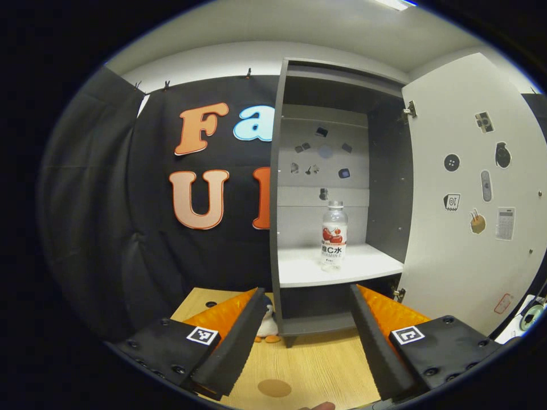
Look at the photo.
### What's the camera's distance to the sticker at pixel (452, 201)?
23.0 centimeters.

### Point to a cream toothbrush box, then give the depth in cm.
Cream toothbrush box not visible.

